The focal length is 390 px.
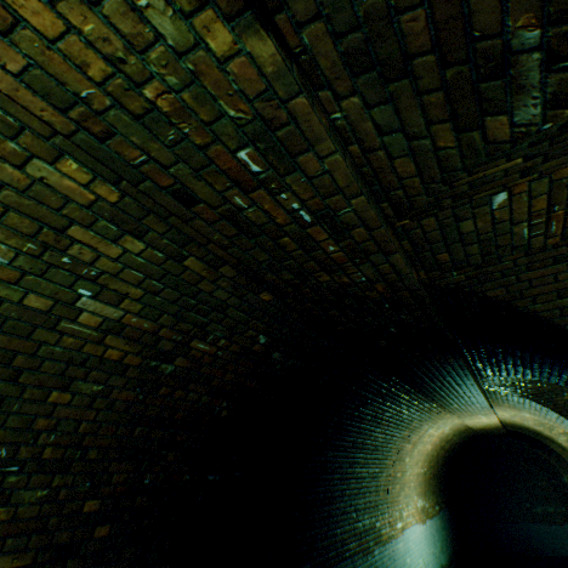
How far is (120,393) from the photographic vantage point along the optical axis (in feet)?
8.85

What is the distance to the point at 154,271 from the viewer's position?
2260 mm

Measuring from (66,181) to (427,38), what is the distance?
1.48 metres

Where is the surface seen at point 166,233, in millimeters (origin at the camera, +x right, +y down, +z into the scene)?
(-638, -270, 2077)

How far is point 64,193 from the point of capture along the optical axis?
170 centimetres

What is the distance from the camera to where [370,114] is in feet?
5.02

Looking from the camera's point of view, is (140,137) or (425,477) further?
(425,477)

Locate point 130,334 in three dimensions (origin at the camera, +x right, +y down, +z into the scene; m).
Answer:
(-1.01, 0.33, 2.50)

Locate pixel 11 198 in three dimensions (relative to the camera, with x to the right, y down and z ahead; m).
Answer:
(-1.17, -0.36, 1.62)

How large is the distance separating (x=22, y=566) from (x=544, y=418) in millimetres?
9490

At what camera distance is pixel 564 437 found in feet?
36.0

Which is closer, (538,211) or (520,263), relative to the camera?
(538,211)

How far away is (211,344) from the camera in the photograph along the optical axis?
3.02 metres

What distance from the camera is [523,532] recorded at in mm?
15055

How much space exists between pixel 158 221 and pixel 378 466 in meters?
7.87

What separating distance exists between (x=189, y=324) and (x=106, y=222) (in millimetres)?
1063

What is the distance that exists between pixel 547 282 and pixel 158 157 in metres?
2.81

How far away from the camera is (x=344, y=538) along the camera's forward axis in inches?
255

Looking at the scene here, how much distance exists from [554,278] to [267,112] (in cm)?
254

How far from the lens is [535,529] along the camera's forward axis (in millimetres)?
14925

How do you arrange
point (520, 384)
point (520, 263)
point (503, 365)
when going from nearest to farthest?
point (520, 263)
point (503, 365)
point (520, 384)

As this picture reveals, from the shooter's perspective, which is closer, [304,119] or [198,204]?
[304,119]

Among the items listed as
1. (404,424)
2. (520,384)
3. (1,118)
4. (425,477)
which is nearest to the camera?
(1,118)
